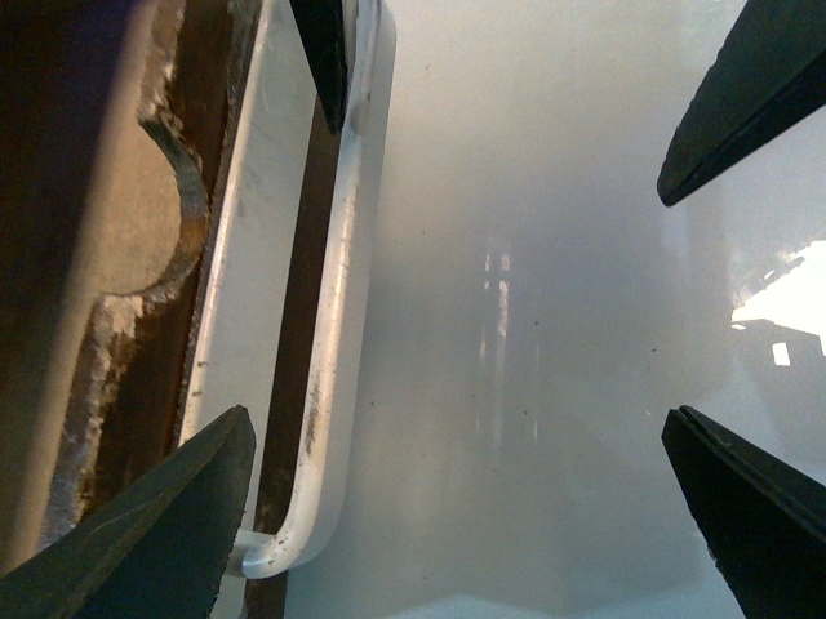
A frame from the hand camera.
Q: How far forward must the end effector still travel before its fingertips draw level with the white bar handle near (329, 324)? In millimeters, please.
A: 19 millimeters
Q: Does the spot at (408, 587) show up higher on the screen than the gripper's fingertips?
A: no
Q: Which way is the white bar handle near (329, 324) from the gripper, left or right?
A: left
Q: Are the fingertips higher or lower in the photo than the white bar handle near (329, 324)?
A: lower
